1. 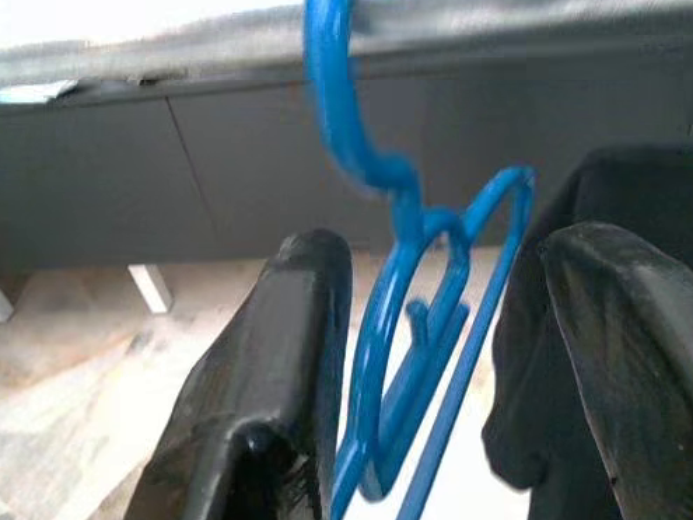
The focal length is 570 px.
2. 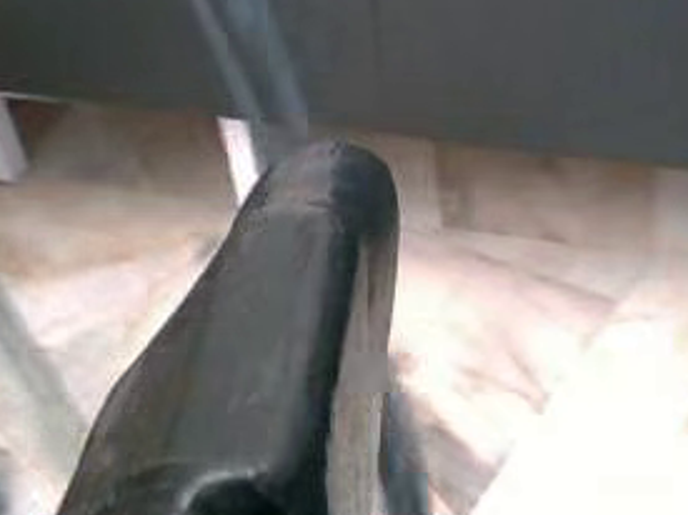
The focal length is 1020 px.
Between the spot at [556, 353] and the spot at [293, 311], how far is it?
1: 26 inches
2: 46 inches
2
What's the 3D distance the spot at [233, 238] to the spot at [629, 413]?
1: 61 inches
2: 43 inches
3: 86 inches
2
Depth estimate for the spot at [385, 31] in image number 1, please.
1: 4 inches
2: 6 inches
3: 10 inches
1
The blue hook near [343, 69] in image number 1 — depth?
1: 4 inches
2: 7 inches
1
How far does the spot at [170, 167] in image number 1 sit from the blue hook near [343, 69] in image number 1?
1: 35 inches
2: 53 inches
1
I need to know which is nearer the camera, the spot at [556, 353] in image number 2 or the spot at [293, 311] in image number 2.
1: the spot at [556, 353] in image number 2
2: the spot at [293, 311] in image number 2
2
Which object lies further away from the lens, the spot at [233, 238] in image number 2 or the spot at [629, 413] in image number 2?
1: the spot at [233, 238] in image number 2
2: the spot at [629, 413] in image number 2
2
